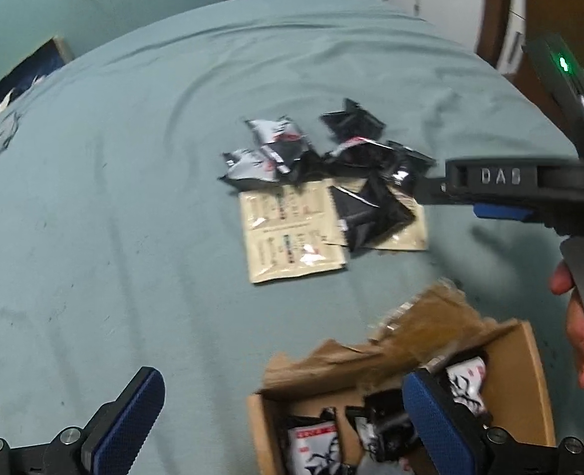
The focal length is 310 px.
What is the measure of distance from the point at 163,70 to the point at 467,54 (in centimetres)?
58.0

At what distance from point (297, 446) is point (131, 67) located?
2.215 feet

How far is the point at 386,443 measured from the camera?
0.156 metres

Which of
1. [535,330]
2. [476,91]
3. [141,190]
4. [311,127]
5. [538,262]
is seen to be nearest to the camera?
[535,330]

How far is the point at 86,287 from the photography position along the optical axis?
250 millimetres

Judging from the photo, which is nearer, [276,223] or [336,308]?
[336,308]

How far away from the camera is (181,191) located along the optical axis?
0.990 ft

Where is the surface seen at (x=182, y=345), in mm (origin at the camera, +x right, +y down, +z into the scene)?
(-86, 83, 220)

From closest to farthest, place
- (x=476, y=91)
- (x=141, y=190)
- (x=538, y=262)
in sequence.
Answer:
(x=538, y=262), (x=141, y=190), (x=476, y=91)

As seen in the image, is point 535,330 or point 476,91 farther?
point 476,91

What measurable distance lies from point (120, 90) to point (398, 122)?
1.502ft

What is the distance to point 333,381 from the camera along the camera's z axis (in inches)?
6.44

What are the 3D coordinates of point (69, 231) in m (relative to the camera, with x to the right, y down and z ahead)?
(-0.252, -0.016, 0.288)

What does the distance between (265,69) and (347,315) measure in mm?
380

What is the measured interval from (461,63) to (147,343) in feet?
2.085

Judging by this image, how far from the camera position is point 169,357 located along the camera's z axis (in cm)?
21.5

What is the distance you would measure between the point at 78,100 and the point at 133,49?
0.200 metres

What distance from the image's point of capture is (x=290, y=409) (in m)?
0.196

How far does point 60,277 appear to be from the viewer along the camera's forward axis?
25.7 cm

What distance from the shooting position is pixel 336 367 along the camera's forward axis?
0.466 feet

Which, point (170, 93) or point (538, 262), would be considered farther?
point (170, 93)

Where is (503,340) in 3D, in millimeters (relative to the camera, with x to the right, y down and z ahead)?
(146, 64, 167)

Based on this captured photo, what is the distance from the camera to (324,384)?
165mm
